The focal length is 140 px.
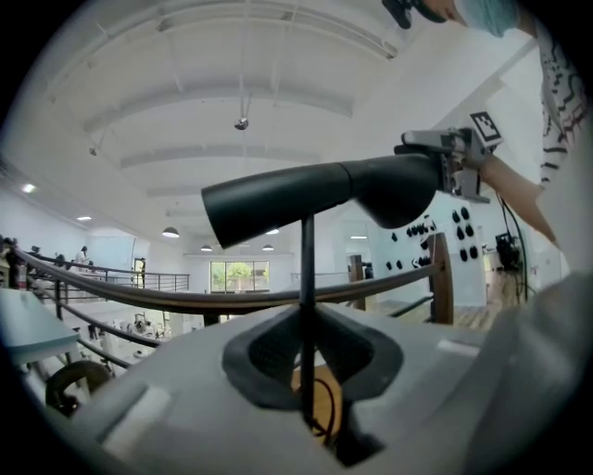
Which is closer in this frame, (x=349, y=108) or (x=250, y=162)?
(x=349, y=108)

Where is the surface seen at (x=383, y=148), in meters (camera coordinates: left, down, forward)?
(-1.061, -1.131, 1.516)

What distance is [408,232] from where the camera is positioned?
310.2cm

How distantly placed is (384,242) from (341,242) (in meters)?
1.48

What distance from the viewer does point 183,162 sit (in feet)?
8.98

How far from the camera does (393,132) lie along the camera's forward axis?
1.29 meters

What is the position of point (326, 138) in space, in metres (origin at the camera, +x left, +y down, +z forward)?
(-0.551, -2.181, 2.778)

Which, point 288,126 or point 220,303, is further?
point 288,126

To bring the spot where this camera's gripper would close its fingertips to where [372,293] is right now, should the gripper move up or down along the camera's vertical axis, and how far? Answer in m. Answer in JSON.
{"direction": "down", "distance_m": 0.227}

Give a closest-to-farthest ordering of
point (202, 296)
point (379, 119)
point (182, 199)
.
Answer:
point (202, 296)
point (379, 119)
point (182, 199)

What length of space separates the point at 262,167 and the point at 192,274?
623.7 cm

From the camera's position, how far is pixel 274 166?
137.74 inches

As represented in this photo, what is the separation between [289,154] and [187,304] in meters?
3.60

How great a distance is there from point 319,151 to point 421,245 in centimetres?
338.8

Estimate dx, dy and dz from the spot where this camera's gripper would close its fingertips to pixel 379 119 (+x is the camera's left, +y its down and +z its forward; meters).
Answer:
(-1.068, -1.672, 1.359)

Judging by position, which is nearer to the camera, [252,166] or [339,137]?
[339,137]

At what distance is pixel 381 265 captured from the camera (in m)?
3.82

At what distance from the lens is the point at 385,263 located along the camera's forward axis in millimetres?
3847

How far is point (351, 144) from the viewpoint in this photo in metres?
2.21

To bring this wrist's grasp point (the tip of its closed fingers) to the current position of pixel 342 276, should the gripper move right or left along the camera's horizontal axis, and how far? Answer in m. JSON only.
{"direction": "right", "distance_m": 0.690}

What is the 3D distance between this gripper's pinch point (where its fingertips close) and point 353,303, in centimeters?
258.6

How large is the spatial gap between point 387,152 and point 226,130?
9.850 ft

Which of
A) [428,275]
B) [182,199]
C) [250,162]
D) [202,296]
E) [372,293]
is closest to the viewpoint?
[202,296]

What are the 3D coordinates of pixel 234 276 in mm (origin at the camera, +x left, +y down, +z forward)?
(3446, 2102, 6606)

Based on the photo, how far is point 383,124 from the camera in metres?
1.43

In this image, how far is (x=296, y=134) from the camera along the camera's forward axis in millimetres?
2652

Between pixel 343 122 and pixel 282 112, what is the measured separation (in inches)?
48.55
